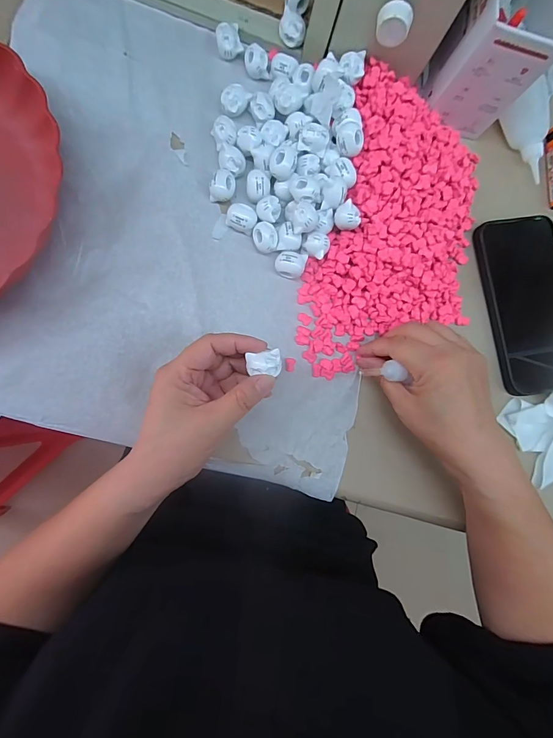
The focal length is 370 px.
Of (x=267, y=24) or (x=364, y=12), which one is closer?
(x=364, y=12)

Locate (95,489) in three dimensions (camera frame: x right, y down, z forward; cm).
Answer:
(-12.9, 8.5, 25.9)

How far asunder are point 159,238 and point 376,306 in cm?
19.4

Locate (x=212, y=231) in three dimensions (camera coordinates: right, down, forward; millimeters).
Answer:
(-56, -121, 319)

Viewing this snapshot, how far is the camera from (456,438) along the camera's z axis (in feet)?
0.866

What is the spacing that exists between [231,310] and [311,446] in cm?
13.5

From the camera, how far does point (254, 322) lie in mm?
320

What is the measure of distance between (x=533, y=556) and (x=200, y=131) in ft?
1.400

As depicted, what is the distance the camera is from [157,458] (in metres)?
0.247

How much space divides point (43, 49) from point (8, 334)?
0.242m

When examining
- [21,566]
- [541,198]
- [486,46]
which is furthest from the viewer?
[541,198]

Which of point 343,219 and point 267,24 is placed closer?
point 343,219

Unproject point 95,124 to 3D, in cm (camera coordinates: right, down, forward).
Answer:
(-15.7, -21.2, 31.0)

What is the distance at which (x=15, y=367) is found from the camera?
27.4 cm

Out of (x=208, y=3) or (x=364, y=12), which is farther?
(x=208, y=3)

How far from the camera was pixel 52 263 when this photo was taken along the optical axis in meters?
0.295

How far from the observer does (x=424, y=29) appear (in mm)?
298

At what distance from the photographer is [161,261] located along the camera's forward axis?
30.2 cm

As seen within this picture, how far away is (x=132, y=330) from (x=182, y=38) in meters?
0.273

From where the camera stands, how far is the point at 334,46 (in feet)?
1.051

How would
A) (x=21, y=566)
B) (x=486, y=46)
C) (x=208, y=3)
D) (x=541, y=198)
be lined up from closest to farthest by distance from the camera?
(x=21, y=566) → (x=486, y=46) → (x=208, y=3) → (x=541, y=198)

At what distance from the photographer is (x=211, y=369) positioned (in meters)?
0.277

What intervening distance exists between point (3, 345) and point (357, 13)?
15.15 inches
